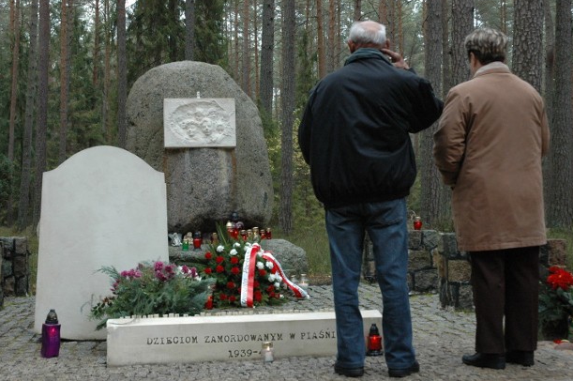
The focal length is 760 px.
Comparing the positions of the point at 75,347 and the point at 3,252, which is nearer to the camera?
the point at 75,347

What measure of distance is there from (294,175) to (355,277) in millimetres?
23631

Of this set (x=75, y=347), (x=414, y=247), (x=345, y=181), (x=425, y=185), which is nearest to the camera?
(x=345, y=181)

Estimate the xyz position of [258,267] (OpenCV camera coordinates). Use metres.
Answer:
(-0.30, 0.83, 8.15)

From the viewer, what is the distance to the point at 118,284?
233 inches

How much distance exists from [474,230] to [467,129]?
2.03 ft

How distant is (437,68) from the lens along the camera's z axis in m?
16.1

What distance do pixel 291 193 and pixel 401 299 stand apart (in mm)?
14192

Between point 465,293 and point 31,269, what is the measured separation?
22.2 ft

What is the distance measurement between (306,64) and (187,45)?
34.9 feet

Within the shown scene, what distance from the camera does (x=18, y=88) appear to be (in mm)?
31346

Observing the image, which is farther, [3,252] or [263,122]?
[263,122]

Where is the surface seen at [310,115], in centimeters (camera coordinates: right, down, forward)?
(15, -45, 462)

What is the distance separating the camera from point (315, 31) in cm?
4176

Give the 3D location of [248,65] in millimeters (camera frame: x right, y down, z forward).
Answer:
(-1813, -5901, 35809)

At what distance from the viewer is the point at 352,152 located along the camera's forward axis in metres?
4.37

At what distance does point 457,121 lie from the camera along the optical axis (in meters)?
4.59

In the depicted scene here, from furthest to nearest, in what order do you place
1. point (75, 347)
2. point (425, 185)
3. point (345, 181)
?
point (425, 185)
point (75, 347)
point (345, 181)

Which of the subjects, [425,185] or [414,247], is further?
[425,185]

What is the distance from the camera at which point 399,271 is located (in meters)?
4.45

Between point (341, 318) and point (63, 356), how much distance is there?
89.5 inches

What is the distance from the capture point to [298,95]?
30.4 metres

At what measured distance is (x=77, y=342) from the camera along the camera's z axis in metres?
6.15
